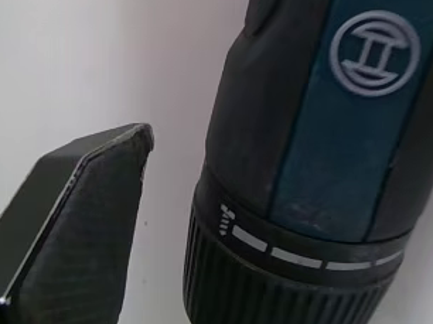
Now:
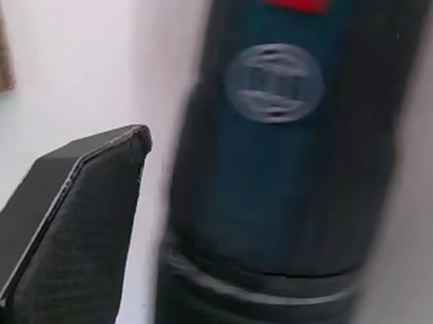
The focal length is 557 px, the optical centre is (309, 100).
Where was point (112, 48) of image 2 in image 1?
out of view
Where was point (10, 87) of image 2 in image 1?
out of view
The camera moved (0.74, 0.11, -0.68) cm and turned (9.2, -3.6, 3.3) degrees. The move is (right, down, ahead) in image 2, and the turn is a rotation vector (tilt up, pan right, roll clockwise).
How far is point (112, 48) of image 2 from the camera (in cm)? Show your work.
In image 1: out of view, so can't triangulate
Depth by eye ≈ 12.8 cm
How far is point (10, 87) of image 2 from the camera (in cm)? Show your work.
In image 1: out of view, so can't triangulate
Depth by eye ≈ 14.3 cm
